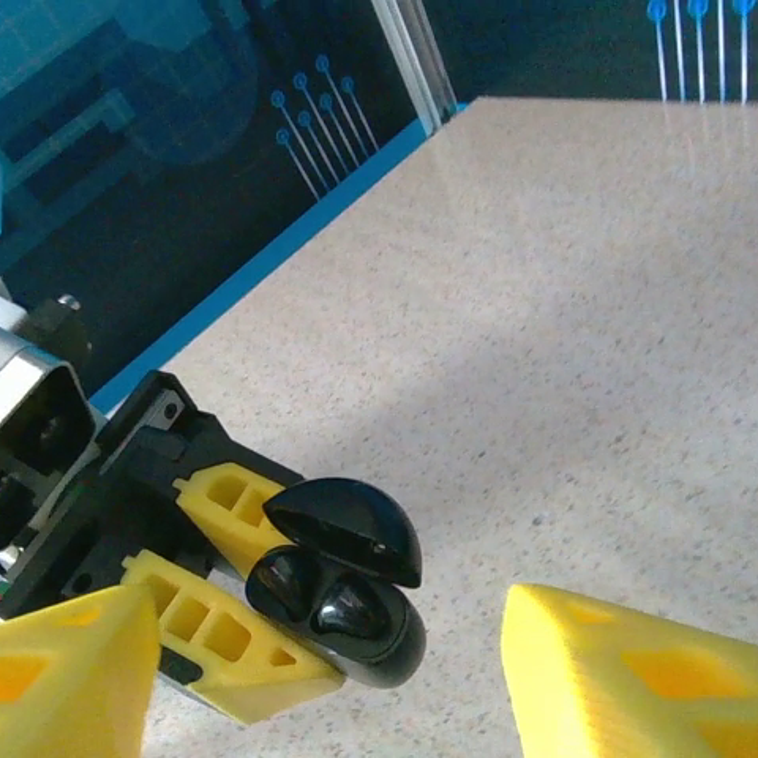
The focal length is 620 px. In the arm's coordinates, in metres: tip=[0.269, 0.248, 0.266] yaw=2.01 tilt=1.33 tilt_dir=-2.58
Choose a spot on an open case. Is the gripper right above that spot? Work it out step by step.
Open case: at (365, 634)
Where the gripper would land: below the image
Offset right in the image ≈ -0.013 m
Offset up in the image ≈ 0.021 m
Image right, in the arm's axes = (cos(yaw), sin(yaw)) = (cos(2.01), sin(2.01)) = (-0.425, 0.905)
Image up, in the arm's axes = (-sin(yaw), cos(yaw)) = (-0.905, -0.425)
Move = offset right * image right + offset up * image up = -0.013 * (-0.425, 0.905) + 0.021 * (-0.905, -0.425) = (-0.013, -0.021) m
Goal = tip + move = (0.269, 0.248) + (-0.013, -0.021) = (0.256, 0.227) m
Distance to move = sqrt((-0.013)^2 + (-0.021)^2) = 0.025 m
Lined up (within 0.02 m)? 0.025 >= 0.02, so no
